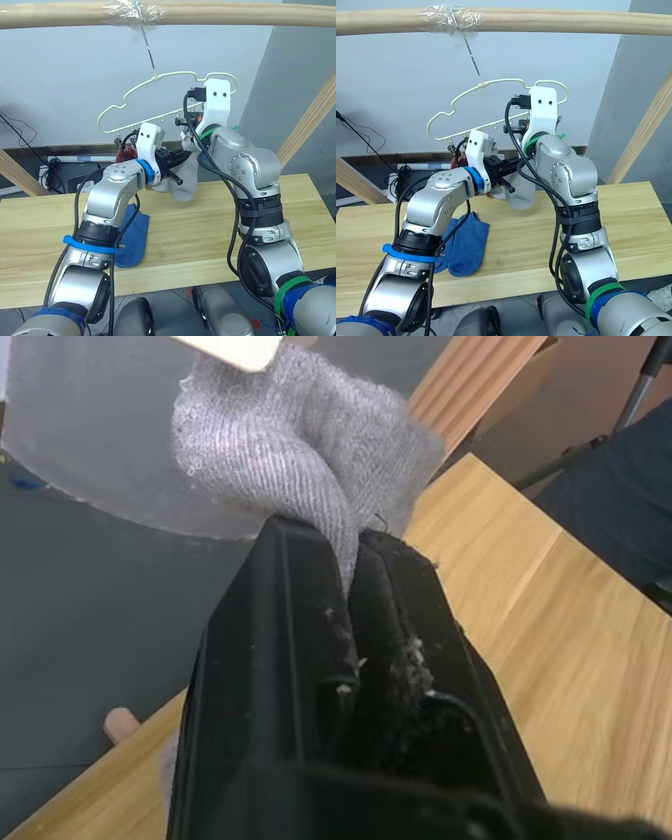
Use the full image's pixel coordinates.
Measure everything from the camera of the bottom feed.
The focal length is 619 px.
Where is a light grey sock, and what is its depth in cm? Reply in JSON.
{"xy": [302, 453], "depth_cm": 9.1}
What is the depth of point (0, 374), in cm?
88.4
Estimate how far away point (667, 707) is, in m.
0.328
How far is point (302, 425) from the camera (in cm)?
10.1
